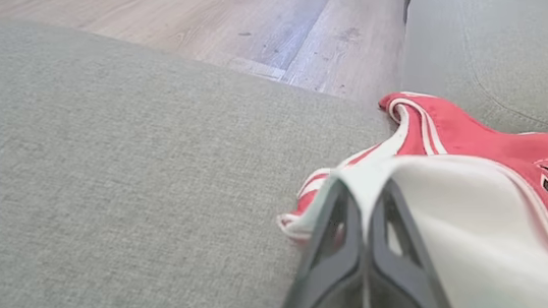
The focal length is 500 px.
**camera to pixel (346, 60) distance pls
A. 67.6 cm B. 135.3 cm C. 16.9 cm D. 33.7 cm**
B

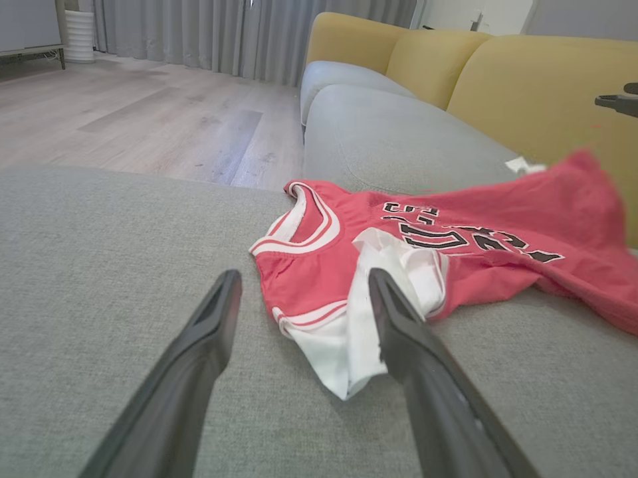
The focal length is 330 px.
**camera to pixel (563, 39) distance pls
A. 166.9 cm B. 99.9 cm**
B

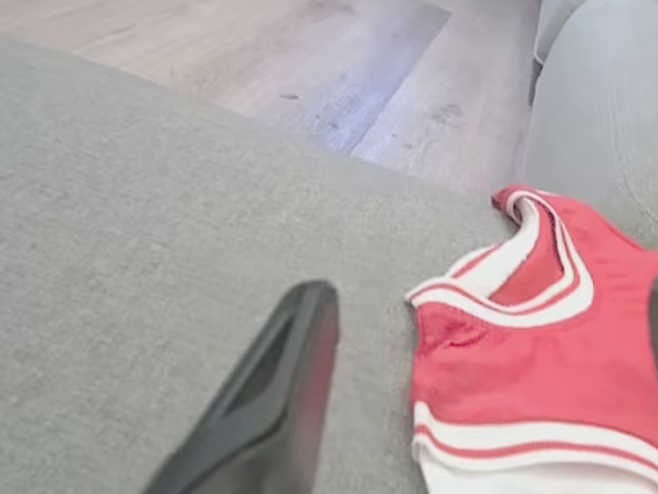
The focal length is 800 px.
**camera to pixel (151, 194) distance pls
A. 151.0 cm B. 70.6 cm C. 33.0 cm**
C

